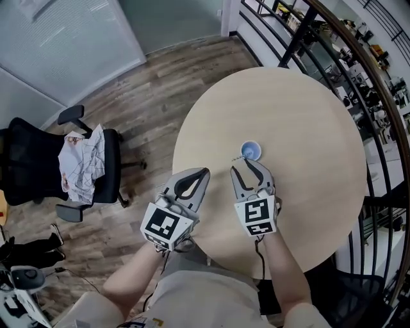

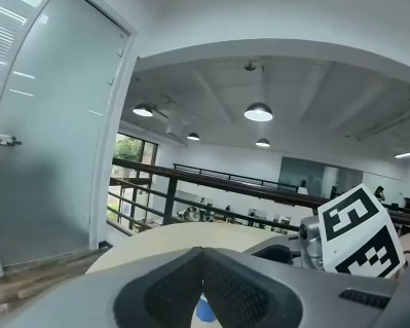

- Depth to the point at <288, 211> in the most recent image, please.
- Around 224.8 inches
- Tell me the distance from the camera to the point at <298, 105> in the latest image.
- Around 169.5 inches
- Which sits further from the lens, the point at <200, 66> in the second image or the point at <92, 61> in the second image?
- The point at <200, 66> in the second image
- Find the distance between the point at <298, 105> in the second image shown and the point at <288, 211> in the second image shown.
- Around 158.2 inches
